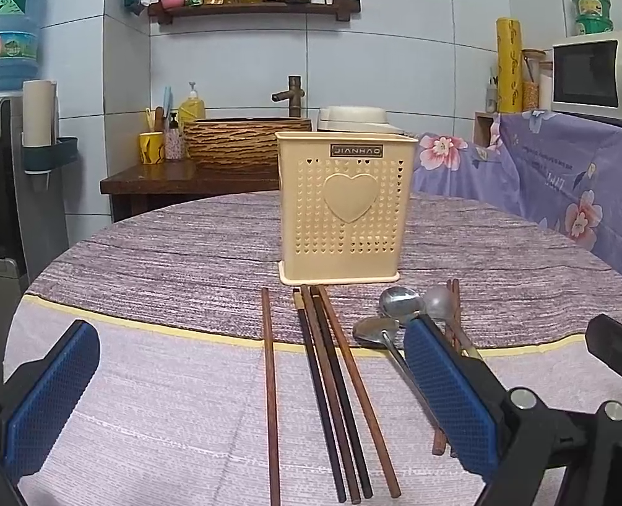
The counter at (151, 414) lies at roughly 21.5 cm from the camera.
The 3D distance between the spot at pixel (208, 495) and the counter at (151, 414) comes to 7.4 cm.
The camera sees the spot at pixel (538, 207) at a depth of 97.7 cm.
distance from the spot at pixel (34, 100) to the spot at pixel (416, 122) is roughly 127.5 cm
The spot at pixel (315, 222) has a depth from the camera of 37.7 cm.
Of the spot at pixel (148, 181) and the spot at pixel (208, 495), the one with the larger depth is the spot at pixel (148, 181).
The range from the camera to the spot at pixel (164, 147) is 117.9 cm.
